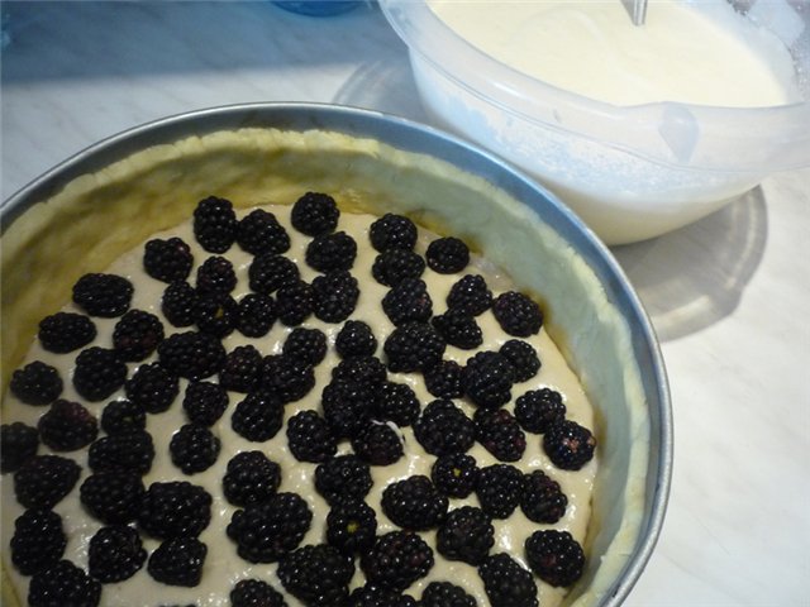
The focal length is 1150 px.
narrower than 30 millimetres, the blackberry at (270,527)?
Yes.

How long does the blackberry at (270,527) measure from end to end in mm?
27

